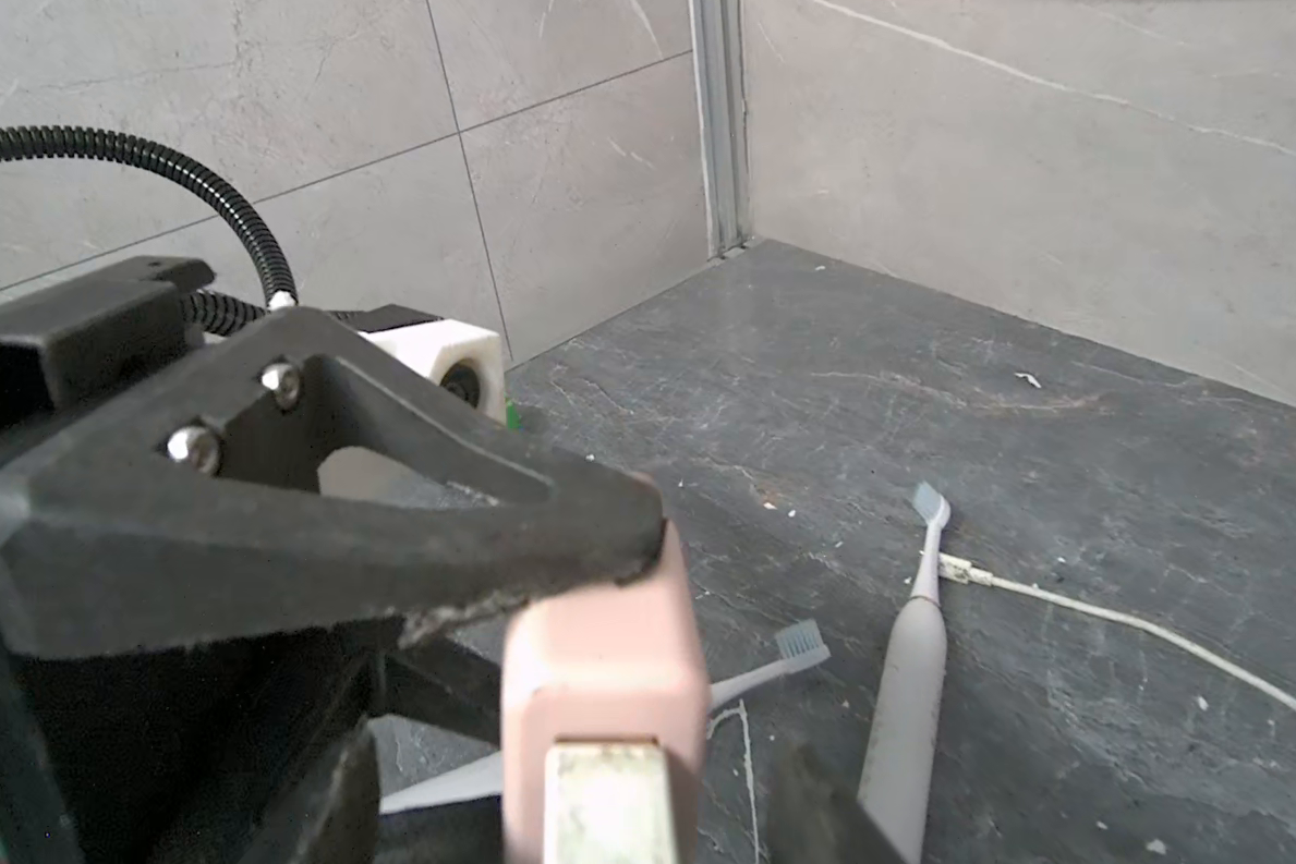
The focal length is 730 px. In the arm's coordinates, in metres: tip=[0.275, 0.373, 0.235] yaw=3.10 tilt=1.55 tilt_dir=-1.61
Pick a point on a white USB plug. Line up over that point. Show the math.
White USB plug: pixel (609, 818)
Spot straight below the gripper: (585, 769)
Offset right in the picture ~ 0.004 m
Offset up in the picture ~ -0.010 m
Picture right, in the arm's axes = (cos(yaw), sin(yaw)) = (cos(3.10), sin(3.10)) = (-0.999, 0.042)
Picture up, in the arm's axes = (-sin(yaw), cos(yaw)) = (-0.042, -0.999)
Move = offset right * picture right + offset up * picture up = 0.004 * (-0.999, 0.042) + (-0.010) * (-0.042, -0.999) = (-0.004, 0.010) m
New position = tip + move = (0.275, 0.373) + (-0.004, 0.010) = (0.271, 0.383) m
Distance to move = sqrt((-0.004)**2 + 0.010**2) = 0.011 m
Already lined up (within 0.02 m)? 0.011 < 0.02, so yes
